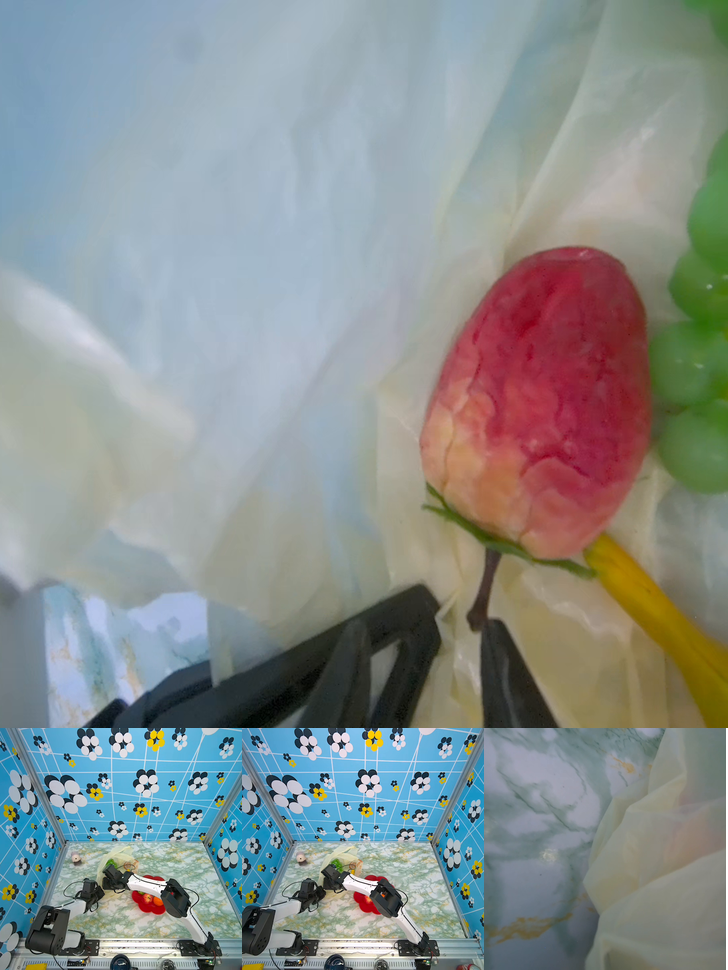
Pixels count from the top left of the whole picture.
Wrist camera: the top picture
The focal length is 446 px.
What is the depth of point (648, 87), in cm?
11.4
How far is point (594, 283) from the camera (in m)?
0.09
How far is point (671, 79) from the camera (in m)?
0.11
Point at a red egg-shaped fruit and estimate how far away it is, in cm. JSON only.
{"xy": [544, 402], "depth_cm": 8.6}
